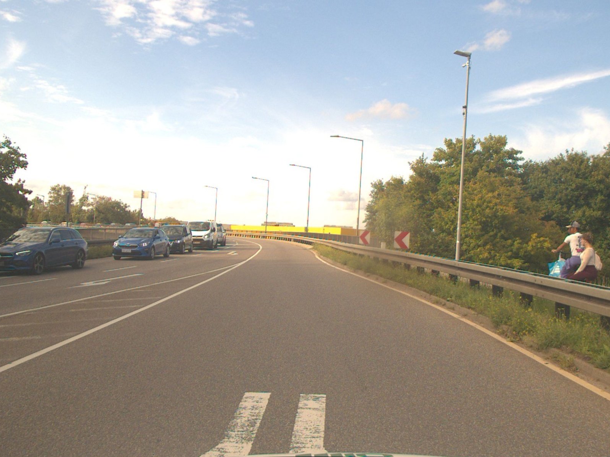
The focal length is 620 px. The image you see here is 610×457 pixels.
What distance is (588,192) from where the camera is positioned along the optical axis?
42530 millimetres

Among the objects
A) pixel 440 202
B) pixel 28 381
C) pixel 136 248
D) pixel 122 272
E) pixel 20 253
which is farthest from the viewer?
pixel 440 202

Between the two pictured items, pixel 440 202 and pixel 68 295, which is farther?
pixel 440 202

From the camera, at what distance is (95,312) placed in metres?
10.9

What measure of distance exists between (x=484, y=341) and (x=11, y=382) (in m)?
5.86

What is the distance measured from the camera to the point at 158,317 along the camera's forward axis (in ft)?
33.8

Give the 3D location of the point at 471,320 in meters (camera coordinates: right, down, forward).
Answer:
(2.84, 1.50, 10.49)

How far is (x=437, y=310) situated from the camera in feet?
37.4

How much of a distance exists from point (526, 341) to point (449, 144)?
141 ft

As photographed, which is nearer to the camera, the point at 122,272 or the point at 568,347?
the point at 568,347

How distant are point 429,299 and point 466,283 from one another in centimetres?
164

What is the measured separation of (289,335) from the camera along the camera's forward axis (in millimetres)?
8747

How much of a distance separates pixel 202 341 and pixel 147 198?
32044 mm

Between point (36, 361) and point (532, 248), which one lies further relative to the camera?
point (532, 248)

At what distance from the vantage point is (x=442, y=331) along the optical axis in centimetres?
933

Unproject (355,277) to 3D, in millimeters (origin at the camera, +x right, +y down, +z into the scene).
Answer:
(1556, 1460, 19150)

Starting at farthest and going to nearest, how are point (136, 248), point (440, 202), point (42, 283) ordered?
point (440, 202) > point (136, 248) > point (42, 283)

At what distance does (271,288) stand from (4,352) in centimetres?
844

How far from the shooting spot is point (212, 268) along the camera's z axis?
75.7 feet

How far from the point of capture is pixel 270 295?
13.9 metres

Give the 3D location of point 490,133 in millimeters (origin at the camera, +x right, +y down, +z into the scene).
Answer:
(14324, -7037, 47474)

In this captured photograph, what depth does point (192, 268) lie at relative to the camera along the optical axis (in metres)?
23.1

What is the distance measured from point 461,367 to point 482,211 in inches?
1093
